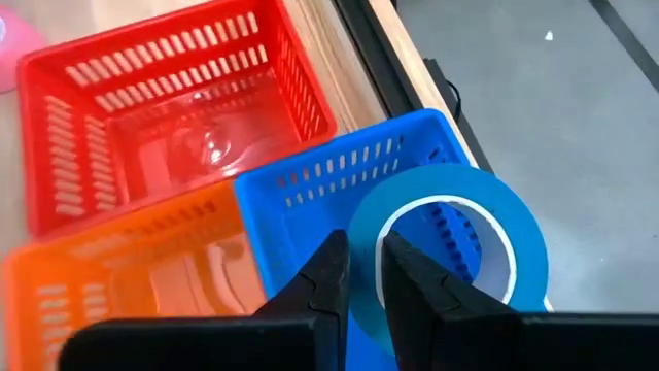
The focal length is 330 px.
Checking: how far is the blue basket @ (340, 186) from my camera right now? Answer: 8.4 inches
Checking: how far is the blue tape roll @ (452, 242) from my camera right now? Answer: 7.9 inches
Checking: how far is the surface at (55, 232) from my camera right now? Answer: 6.1 inches
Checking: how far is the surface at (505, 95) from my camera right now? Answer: 46.9 inches
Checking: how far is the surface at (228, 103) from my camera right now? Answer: 9.5 inches
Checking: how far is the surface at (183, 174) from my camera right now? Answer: 8.8 inches
